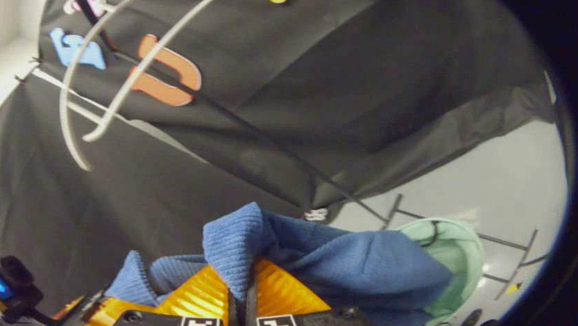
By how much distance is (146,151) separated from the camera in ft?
2.410

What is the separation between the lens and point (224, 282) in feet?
0.314

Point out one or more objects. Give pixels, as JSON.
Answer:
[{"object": "blue garment", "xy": [347, 266]}, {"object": "green laundry hamper", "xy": [452, 262]}]

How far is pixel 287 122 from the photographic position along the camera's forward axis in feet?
3.015

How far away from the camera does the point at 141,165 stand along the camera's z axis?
75.7 cm

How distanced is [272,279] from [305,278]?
5.2cm

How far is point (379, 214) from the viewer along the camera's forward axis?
1.237 meters

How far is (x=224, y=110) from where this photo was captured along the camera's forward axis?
60.3 cm

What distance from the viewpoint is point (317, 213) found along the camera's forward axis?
5.086 ft

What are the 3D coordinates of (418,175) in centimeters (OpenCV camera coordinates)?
(78.0, 7.6, 116.3)

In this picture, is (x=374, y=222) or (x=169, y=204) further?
(x=374, y=222)

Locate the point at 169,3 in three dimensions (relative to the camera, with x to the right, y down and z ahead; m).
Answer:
(-0.294, -0.523, 0.404)

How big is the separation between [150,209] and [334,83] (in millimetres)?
1012

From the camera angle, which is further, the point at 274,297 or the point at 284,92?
the point at 284,92

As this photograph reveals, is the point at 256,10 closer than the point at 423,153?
Yes

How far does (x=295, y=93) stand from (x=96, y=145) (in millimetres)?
813

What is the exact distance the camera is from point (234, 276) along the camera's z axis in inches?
3.84

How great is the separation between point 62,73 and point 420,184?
5.746ft
